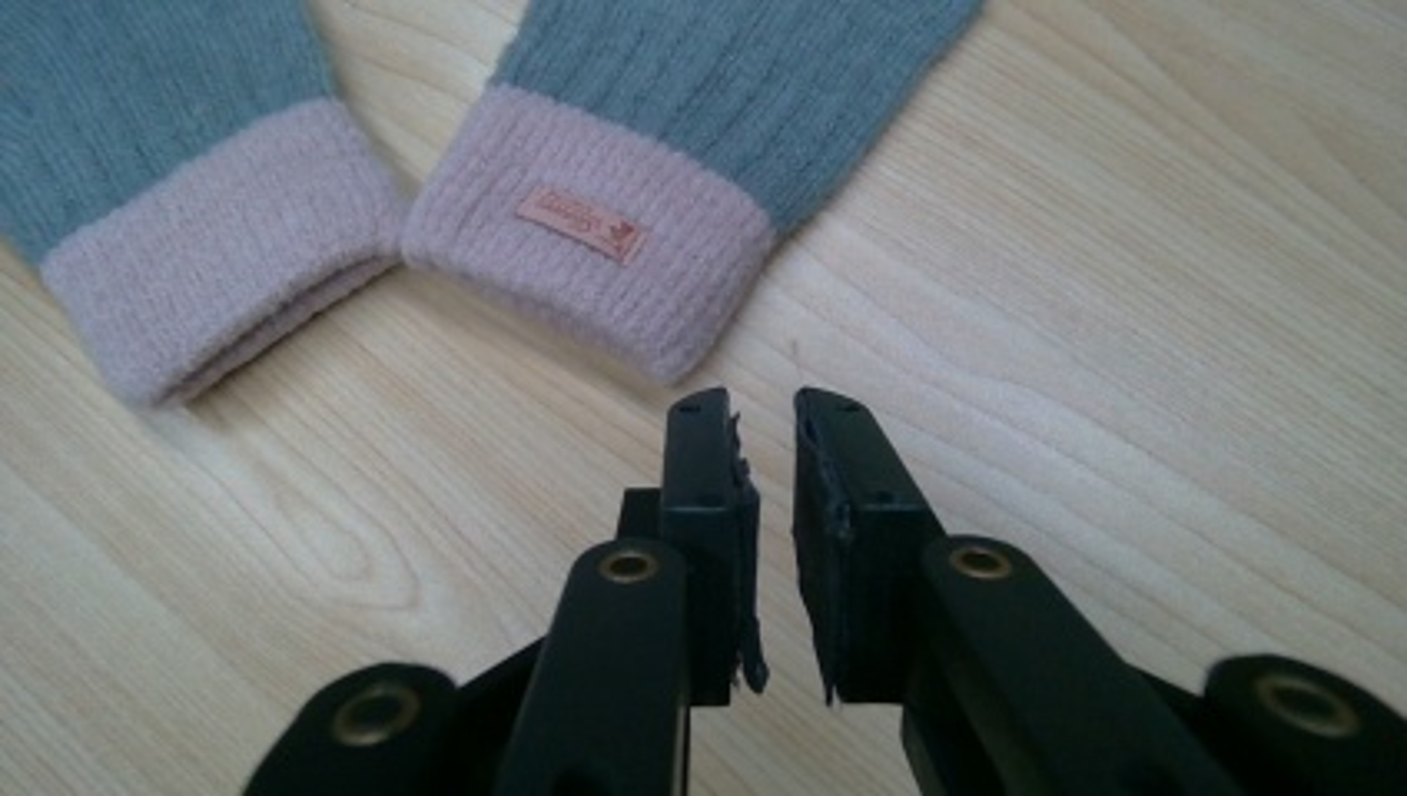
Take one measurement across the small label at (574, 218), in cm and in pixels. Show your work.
True size ≈ 3.1 cm
Opposite edges: (527, 196), (639, 248)
Size in the image = √((639 − 527)² + (248 − 196)²) = 123 px
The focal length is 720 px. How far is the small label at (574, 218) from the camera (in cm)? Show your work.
Distance = focal length × true size / size in the image = 720 × 3.1 / 123 = 18.1 cm
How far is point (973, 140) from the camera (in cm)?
19.7
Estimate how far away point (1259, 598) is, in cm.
16.8
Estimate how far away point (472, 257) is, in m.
0.174
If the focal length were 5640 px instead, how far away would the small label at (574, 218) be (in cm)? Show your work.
Distance = focal length × true size / size in the image = 5640 × 3.1 / 123 = 142.1 cm
